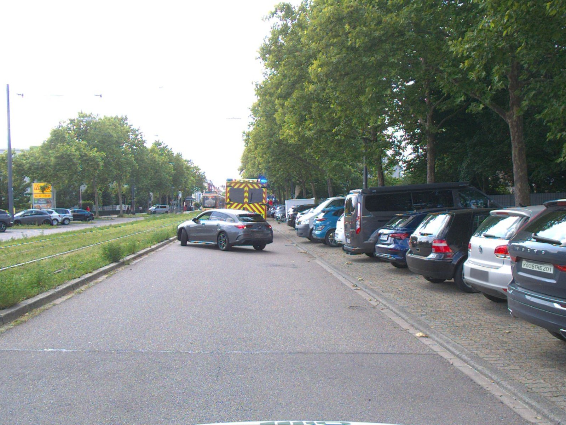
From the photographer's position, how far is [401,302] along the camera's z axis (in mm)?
9408

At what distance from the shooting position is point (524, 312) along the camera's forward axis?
19.7 ft

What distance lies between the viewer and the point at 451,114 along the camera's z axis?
31906 millimetres

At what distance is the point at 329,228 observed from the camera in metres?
22.6

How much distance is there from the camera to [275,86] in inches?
860

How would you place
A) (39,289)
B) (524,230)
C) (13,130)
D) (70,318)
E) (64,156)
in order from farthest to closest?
1. (64,156)
2. (13,130)
3. (39,289)
4. (70,318)
5. (524,230)

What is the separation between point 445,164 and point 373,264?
78.3ft

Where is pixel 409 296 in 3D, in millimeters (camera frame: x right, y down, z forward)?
(2200, 1390, 9983)

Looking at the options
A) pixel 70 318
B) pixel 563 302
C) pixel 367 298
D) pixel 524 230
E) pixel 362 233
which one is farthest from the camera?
pixel 362 233

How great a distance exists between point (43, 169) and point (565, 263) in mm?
57046

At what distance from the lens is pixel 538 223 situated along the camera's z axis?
5.93 metres

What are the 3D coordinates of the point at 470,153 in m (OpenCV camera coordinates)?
(8.99, -2.68, 27.56)

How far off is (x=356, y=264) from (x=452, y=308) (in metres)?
7.08

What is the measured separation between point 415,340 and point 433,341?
218mm

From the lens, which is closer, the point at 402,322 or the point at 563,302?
the point at 563,302

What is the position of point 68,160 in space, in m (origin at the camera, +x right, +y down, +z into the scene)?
(-20.68, -4.77, 54.81)

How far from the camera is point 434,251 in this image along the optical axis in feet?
34.9

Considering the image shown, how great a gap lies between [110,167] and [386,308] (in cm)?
6739

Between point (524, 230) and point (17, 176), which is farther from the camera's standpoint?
point (17, 176)

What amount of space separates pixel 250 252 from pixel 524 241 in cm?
1453

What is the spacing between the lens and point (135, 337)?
6843 millimetres

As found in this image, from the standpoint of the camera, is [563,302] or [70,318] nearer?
[563,302]

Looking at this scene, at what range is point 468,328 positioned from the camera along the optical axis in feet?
24.2
